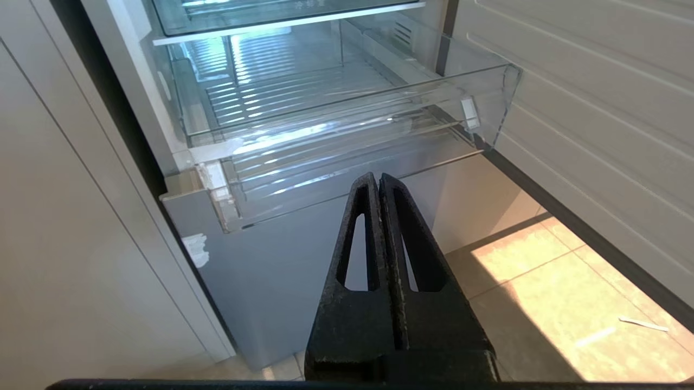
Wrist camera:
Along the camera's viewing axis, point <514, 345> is 1171 millimetres out.
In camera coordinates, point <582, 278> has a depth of 1350 millimetres.
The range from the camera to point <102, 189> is 622 millimetres.
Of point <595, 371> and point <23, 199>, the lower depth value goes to point <23, 199>.
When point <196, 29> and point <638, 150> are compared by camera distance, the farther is point <196, 29>.
